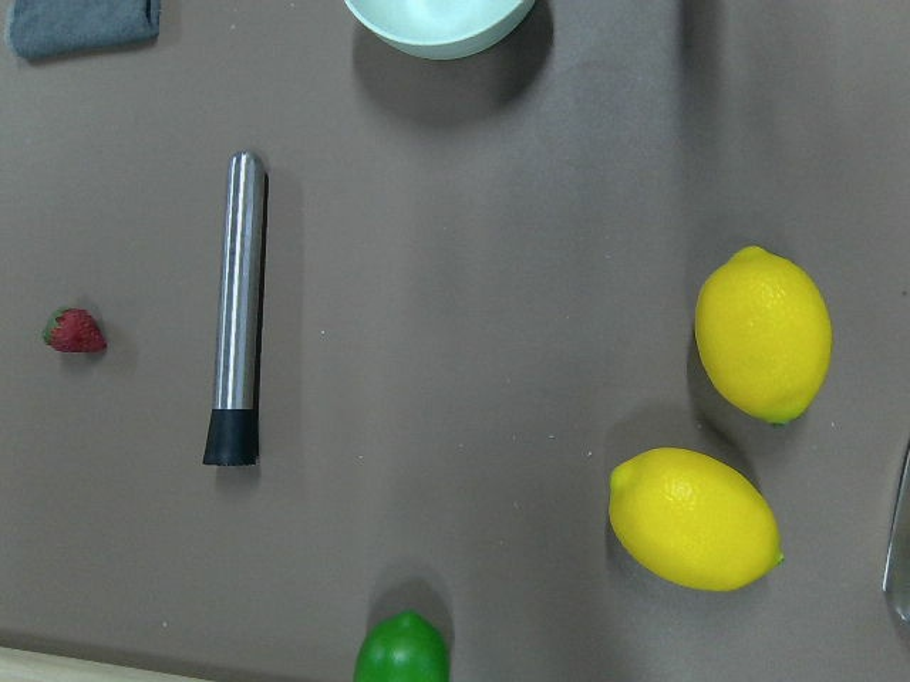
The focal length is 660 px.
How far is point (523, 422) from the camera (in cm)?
39.8
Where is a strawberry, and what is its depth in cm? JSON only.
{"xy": [71, 330], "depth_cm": 44.1}
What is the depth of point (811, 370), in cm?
32.0
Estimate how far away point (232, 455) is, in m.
0.407
